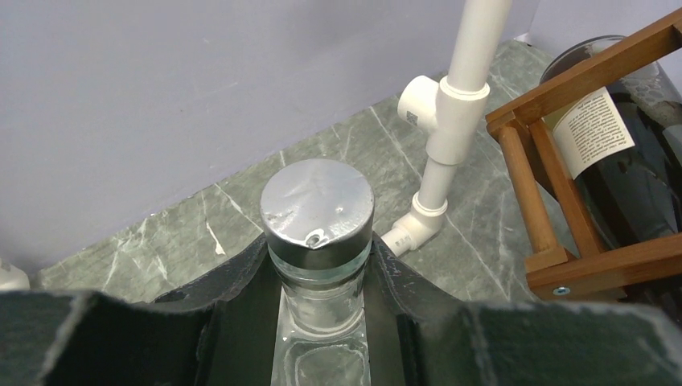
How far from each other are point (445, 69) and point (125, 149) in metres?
0.472

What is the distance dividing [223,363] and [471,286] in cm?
30.6

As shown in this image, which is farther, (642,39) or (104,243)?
(104,243)

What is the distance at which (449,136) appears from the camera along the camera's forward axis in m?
0.253

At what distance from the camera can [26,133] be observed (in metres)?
0.285

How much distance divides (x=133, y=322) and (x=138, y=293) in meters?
0.350

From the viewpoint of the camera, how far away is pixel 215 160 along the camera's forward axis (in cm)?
41.0

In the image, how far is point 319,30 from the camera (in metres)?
0.389

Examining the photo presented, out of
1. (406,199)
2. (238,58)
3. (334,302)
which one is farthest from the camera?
(406,199)

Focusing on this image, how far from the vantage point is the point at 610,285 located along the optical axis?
0.158m

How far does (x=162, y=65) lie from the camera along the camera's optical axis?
0.313 m

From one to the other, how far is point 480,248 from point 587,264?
0.671ft

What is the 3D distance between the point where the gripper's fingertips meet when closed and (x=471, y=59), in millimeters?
147

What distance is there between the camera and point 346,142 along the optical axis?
1.514 feet

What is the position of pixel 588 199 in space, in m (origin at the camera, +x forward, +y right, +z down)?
(0.210, 0.151, 0.002)

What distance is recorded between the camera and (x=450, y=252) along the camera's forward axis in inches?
13.91

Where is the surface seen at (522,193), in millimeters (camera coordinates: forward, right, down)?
(201, 106, -1)

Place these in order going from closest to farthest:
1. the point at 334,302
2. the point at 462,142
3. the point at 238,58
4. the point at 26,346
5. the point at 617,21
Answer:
the point at 26,346, the point at 334,302, the point at 462,142, the point at 238,58, the point at 617,21

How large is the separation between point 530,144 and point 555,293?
10.7 cm

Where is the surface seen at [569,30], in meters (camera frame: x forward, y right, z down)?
(0.583, 0.390, -0.280)

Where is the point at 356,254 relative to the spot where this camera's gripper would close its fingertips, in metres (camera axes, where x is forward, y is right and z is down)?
(-0.047, 0.011, 0.000)

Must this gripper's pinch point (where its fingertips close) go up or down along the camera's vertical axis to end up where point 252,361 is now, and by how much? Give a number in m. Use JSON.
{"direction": "down", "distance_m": 0.025}

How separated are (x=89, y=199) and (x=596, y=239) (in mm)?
424

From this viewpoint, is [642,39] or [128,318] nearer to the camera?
[128,318]

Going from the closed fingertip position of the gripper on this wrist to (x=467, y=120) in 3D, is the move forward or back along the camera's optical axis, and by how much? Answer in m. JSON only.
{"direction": "forward", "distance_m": 0.091}

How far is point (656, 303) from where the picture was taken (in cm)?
17.4

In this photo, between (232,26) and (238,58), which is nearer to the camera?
(232,26)
